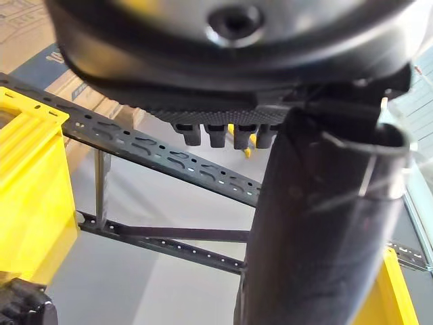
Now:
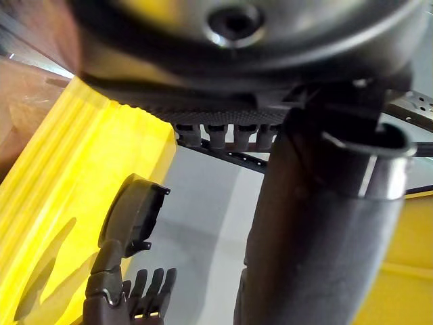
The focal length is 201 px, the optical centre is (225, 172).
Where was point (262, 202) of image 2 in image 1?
on the gripper
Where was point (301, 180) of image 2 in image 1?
on the gripper
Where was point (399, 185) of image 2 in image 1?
on the gripper
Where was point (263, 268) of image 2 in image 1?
on the gripper
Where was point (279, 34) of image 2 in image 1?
on the gripper
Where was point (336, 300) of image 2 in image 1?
on the gripper
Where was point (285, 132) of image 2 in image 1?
on the gripper
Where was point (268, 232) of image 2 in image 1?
on the gripper
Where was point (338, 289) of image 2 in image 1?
on the gripper
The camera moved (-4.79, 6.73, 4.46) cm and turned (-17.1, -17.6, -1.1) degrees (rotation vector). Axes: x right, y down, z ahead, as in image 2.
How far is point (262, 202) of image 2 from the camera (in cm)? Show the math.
In image 1: it moves with the camera, so can't triangulate
Depth by eye ≈ 6.6 cm
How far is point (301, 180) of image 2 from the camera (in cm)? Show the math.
In image 1: it moves with the camera, so can't triangulate
Depth by eye ≈ 5.2 cm
